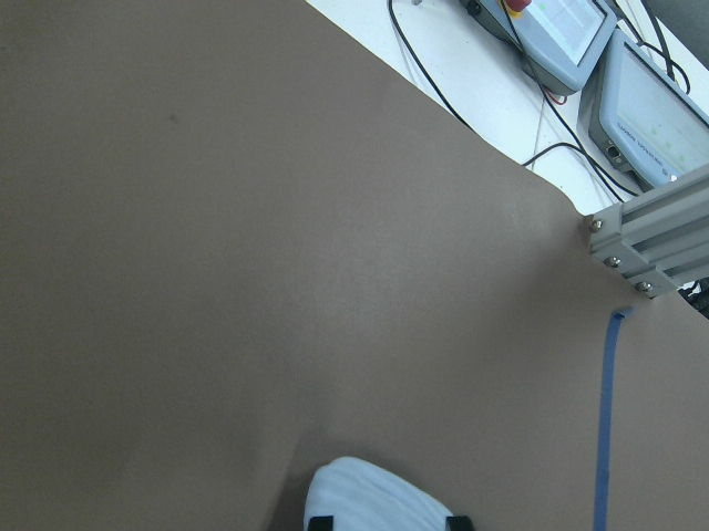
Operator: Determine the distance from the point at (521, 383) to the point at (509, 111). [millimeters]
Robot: Best guess: 363 mm.
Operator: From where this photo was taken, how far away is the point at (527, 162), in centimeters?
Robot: The point at (527, 162) sits about 52.7 cm away.
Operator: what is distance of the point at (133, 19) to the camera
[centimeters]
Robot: Depth: 22.6 cm.
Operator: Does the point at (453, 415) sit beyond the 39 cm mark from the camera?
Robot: no
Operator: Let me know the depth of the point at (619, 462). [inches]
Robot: 11.5 in, roughly.
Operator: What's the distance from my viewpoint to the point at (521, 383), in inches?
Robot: 10.7 in from the camera.
